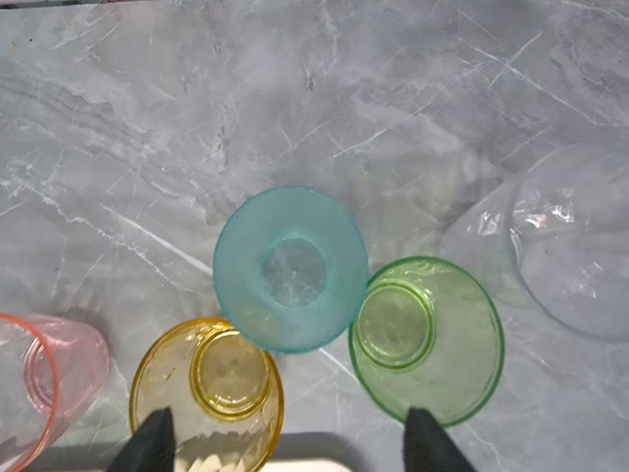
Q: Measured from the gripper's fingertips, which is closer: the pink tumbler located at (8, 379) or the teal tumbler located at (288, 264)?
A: the teal tumbler
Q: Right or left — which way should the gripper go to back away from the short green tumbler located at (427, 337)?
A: left
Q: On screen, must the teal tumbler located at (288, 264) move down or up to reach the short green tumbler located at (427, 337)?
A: down
